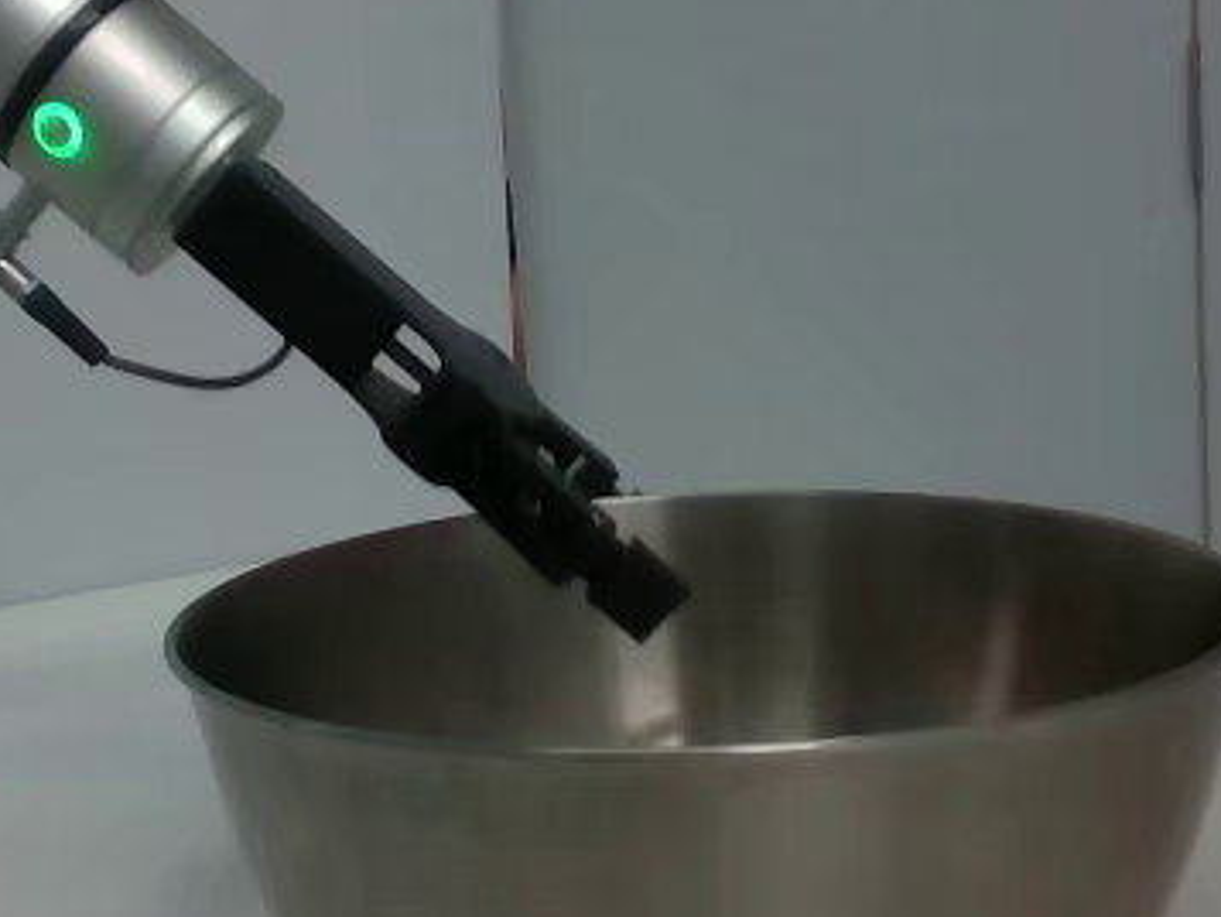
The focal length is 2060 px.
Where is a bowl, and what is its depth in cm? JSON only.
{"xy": [747, 860], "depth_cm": 33.6}
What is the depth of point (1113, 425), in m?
0.699
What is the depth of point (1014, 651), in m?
0.466
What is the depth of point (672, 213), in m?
0.893
